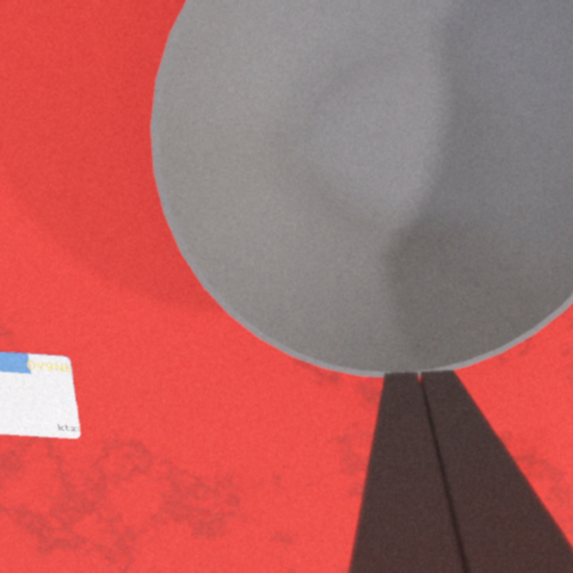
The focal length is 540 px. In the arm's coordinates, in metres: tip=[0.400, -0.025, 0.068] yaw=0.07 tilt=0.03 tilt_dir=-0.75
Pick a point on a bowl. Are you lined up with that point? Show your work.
Bowl: pixel (400, 167)
Spot straight below the gripper: (372, 187)
Offset right in the picture ≈ 0.013 m
Offset up in the picture ≈ 0.008 m
Picture right, in the arm's axes = (cos(yaw), sin(yaw)) = (cos(0.07), sin(0.07)) = (0.998, 0.070)
Picture up, in the arm's axes = (-sin(yaw), cos(yaw)) = (-0.070, 0.998)
Move = offset right * picture right + offset up * picture up = 0.013 * (0.998, 0.070) + 0.008 * (-0.070, 0.998) = (0.012, 0.009) m
Target = tip + move = (0.400, -0.025) + (0.012, 0.009) = (0.412, -0.016) m
Distance to move = sqrt(0.012^2 + 0.009^2) = 0.015 m
Lined up (within 0.02 m)? 0.015 < 0.02, so yes
